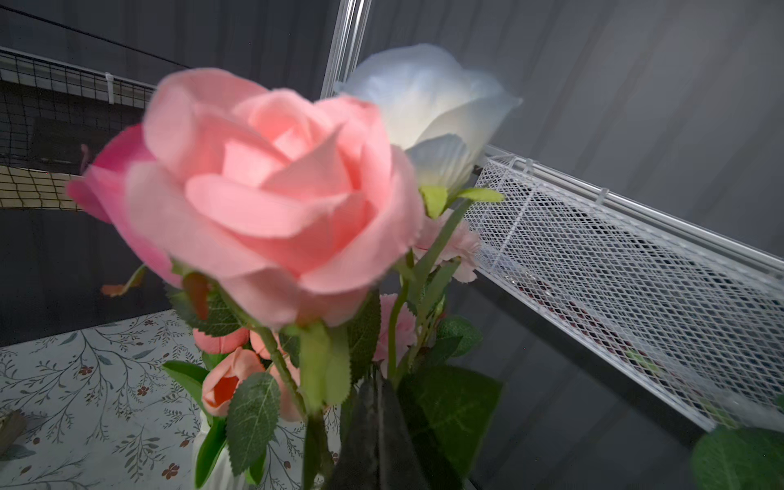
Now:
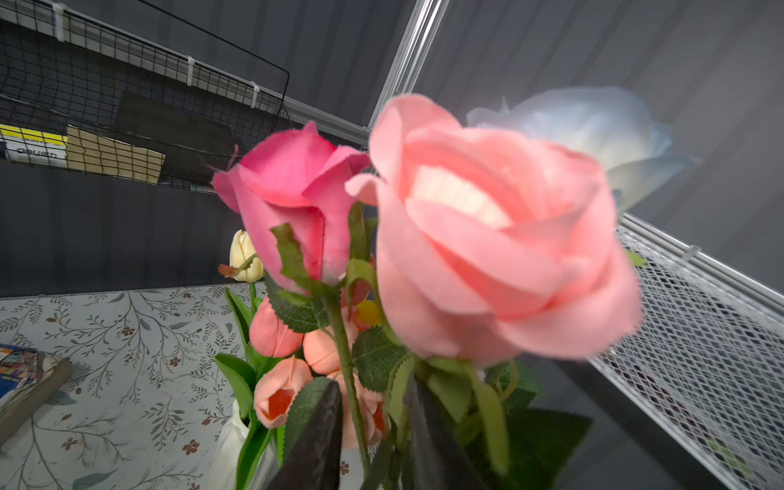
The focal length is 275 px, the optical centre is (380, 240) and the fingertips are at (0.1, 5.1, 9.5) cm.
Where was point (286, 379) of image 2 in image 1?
[228, 368]
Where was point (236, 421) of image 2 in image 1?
[204, 429]
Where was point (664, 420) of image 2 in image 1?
[602, 351]
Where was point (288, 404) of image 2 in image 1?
[233, 390]
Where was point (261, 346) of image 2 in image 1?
[205, 343]
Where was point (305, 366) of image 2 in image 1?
[251, 354]
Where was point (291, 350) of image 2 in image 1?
[237, 343]
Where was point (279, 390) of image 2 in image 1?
[221, 378]
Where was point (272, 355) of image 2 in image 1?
[219, 351]
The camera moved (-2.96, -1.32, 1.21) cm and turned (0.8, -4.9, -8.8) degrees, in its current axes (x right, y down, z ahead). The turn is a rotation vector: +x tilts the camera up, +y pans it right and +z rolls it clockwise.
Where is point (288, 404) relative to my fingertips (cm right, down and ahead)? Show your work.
In image 1: (233, 390)
Lens distortion: small
Without the rotation = (233, 390) rotated by (-0.8, 4.9, 8.8) degrees = (241, 367)
Disparity in x = 241 - 288 = -47 px
Pixels from centre = 241 - 380 = -139 px
Depth = (focal length · move right - pixels from centre · move ahead) / disparity = (275 · (-2.96) - (-139) · 1.21) / (-47) = (-814 - (-168.19)) / (-47) = -645.81 / (-47) = 13.7 cm
Right of the camera ≈ -4.6 cm
Down from the camera ≈ 7.7 cm
Offset = (right, down, depth) - fingertips = (-4.6, 7.7, 13.7) - (0.1, 5.1, 9.5) = (-4.7, 2.6, 4.2) cm
Between the fingers? no
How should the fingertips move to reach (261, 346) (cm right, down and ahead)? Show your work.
In image 1: (205, 343)
Lens distortion: small
Without the rotation = (205, 343) rotated by (-0.8, 4.9, 8.8) degrees = (223, 317)
Disparity in x = 223 - 261 = -38 px
Pixels from centre = 223 - 380 = -157 px
Depth = (focal length · move right - pixels from centre · move ahead) / disparity = (275 · (-2.96) - (-157) · 1.21) / (-38) = (-814 - (-189.97)) / (-38) = -624.03 / (-38) = 16.4 cm
Right of the camera ≈ -7.1 cm
Down from the camera ≈ 5.9 cm
Offset = (right, down, depth) - fingertips = (-7.1, 5.9, 16.4) - (0.1, 5.1, 9.5) = (-7.2, 0.8, 6.9) cm
Between the fingers? no
